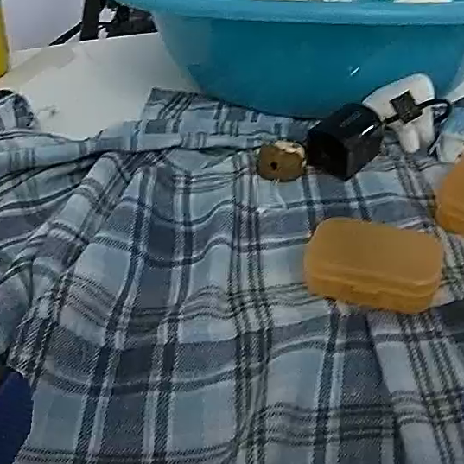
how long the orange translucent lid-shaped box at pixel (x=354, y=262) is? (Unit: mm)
approx. 61 mm
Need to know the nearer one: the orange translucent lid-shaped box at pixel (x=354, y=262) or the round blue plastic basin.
the orange translucent lid-shaped box
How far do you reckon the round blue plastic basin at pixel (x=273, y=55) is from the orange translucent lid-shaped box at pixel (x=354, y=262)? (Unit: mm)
approx. 153 mm
